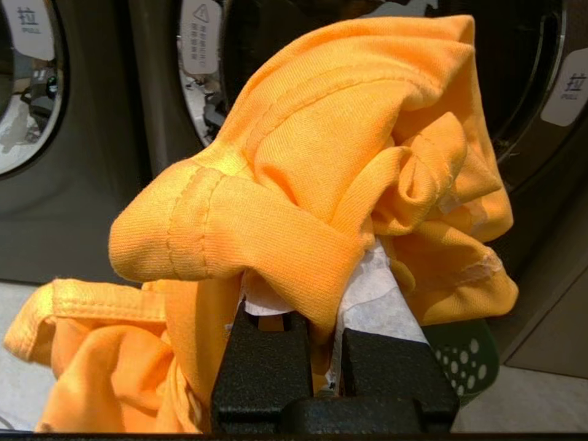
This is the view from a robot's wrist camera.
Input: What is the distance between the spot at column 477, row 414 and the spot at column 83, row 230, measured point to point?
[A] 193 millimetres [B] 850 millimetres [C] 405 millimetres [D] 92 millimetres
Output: B
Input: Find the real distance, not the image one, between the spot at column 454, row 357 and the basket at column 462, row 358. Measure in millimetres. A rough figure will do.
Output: 17 millimetres
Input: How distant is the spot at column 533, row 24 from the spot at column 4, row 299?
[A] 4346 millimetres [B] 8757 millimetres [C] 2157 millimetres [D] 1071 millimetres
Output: D
